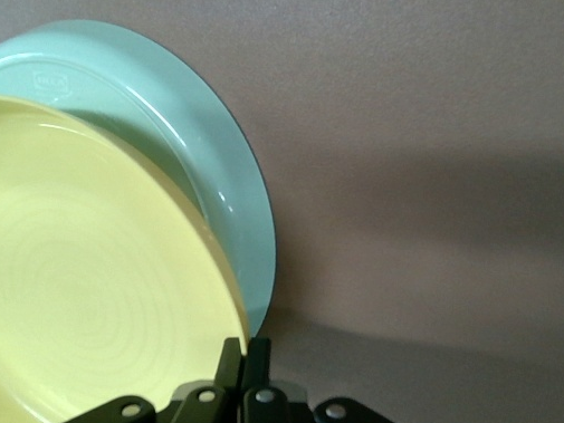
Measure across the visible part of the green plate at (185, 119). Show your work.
Physical size ≈ 14.6 cm
Edge pixels: (15, 38), (275, 243)
Size in pixels = √((275 − 15)² + (243 − 38)²) = 331 px
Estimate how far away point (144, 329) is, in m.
0.181
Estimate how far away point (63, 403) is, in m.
0.214
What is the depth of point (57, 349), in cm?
20.6
